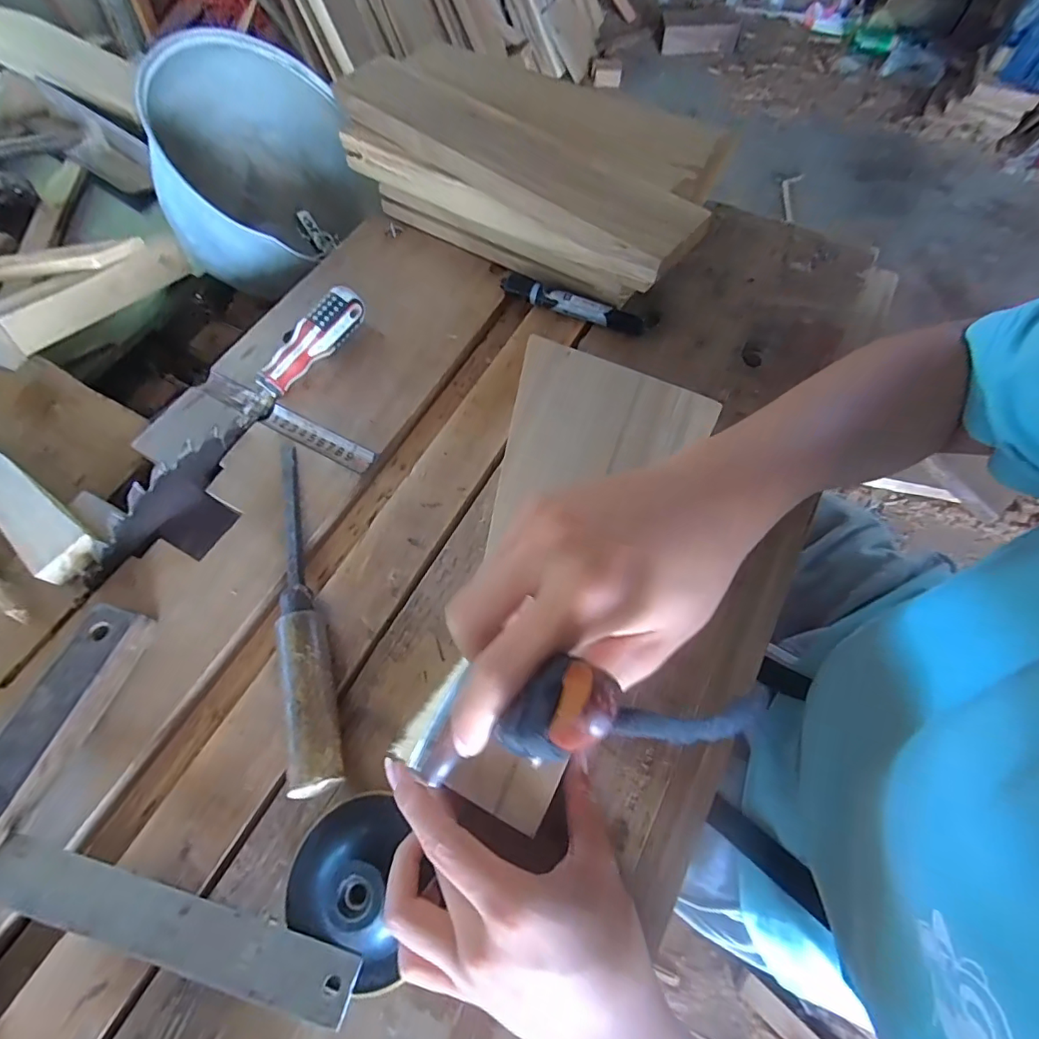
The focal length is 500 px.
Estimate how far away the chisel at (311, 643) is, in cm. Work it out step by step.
Edge pixels: (291, 444), (316, 796)
Physical span ≈ 23.9 cm
Apparent span = √((316 - 291)² + (796 - 444)²) = 353 px
Distance = focal length · physical span / apparent span = 500 · 23.9 / 353 = 33.9 cm
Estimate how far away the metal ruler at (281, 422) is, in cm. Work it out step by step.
Edge pixels: (212, 375), (362, 473)
Physical span ≈ 15.2 cm
Apparent span = √((362 - 212)² + (473 - 375)²) = 179 px
Distance = focal length · physical span / apparent span = 500 · 15.2 / 179 = 42.5 cm
